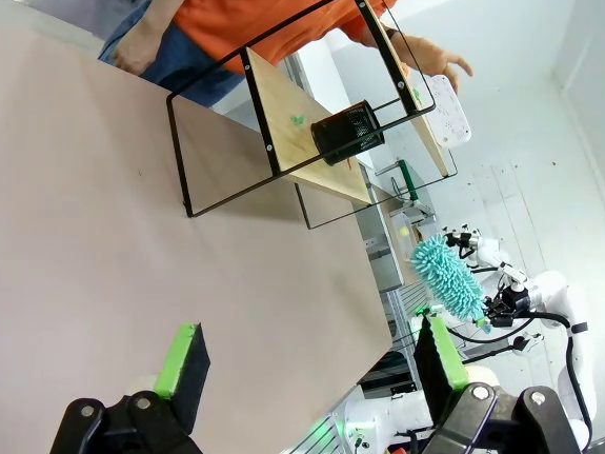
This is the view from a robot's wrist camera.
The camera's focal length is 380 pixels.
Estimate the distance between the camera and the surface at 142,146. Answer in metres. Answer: 0.49
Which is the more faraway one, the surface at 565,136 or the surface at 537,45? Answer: surface at 565,136
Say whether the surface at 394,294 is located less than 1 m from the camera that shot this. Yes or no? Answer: no
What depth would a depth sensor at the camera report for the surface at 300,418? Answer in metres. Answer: 0.59
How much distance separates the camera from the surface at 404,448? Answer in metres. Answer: 1.01
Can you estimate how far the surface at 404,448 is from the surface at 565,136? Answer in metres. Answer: 3.23
